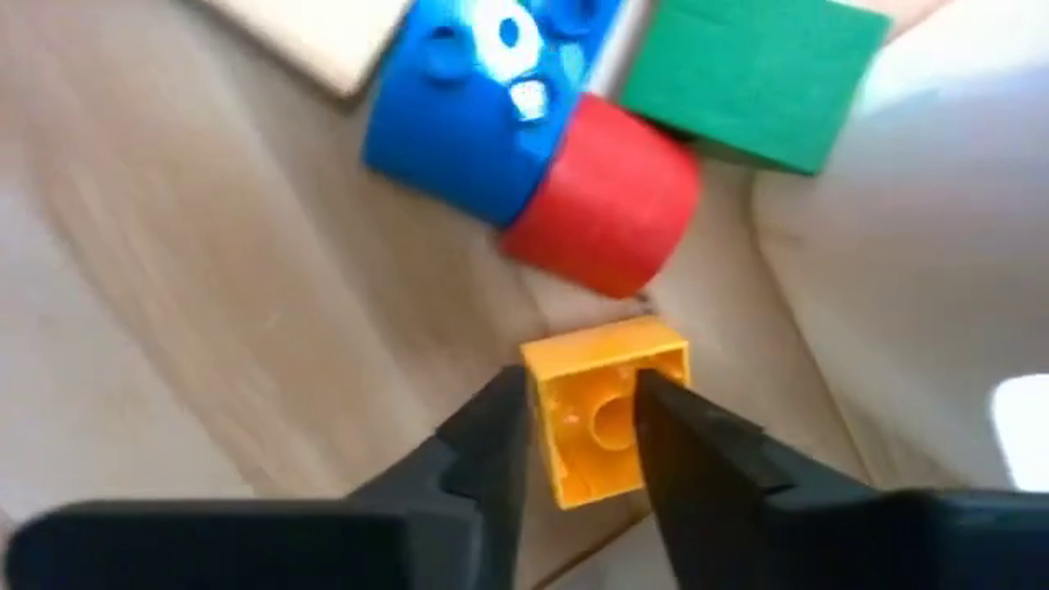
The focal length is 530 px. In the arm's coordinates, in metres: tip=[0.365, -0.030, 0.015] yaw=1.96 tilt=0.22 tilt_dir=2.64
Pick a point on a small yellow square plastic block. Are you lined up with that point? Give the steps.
Small yellow square plastic block: pixel (599, 407)
Spot straight below the gripper: (580, 384)
Error right in the image ≈ 0.004 m
Error up in the image ≈ -0.005 m
Image right, in the arm's axes = (cos(yaw), sin(yaw)) = (cos(1.96), sin(1.96)) = (-0.379, 0.925)
Image up, in the arm's axes = (-sin(yaw), cos(yaw)) = (-0.925, -0.379)
Move = error right × image right + error up × image up = 0.004 × (-0.379, 0.925) + (-0.005) × (-0.925, -0.379) = (0.003, 0.006) m
Target = tip + move = (0.365, -0.030) + (0.003, 0.006) = (0.368, -0.024) m
Distance to move = √(0.003² + 0.006²) = 0.007 m
Lined up (within 0.02 m)? 0.007 < 0.02, so yes
